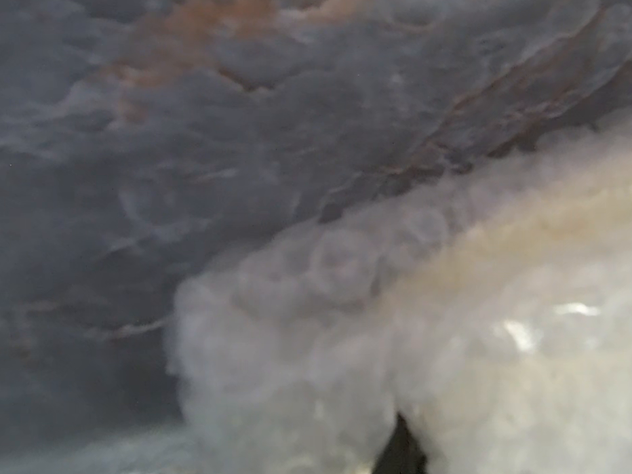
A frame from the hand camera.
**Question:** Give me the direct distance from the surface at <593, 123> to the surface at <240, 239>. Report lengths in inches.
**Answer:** 2.6 in

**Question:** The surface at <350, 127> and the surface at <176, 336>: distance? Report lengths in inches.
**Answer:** 1.8 in

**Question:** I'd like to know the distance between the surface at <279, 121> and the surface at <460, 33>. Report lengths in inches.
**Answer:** 1.2 in

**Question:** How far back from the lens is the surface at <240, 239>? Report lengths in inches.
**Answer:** 3.2 in

